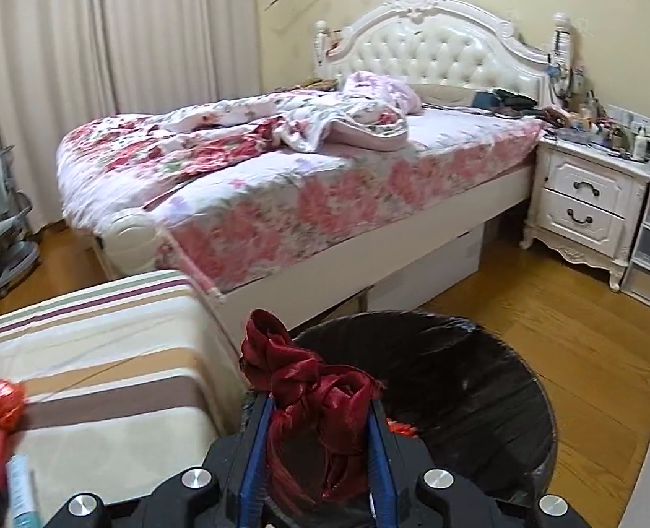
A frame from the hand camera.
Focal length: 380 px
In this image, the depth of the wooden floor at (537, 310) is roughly 127.2cm.
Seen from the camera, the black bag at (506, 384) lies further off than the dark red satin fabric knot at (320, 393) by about 21.9cm.
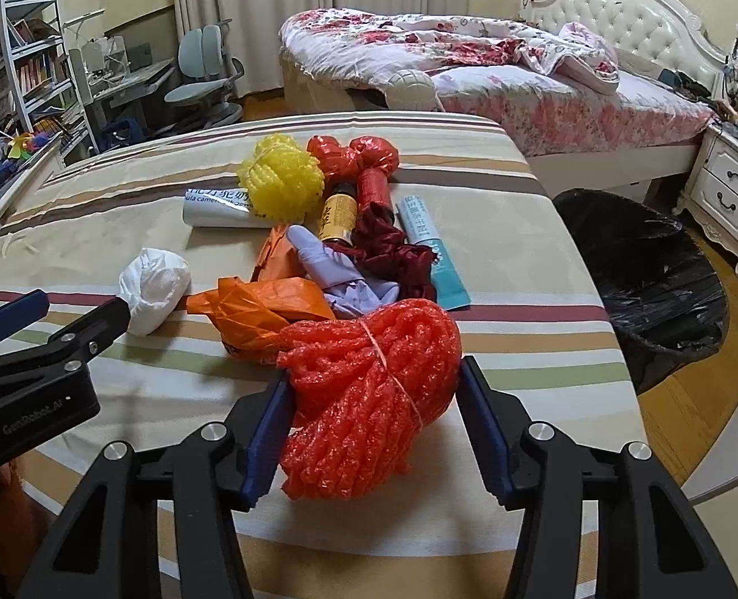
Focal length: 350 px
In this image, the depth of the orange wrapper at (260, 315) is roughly 14.5cm.
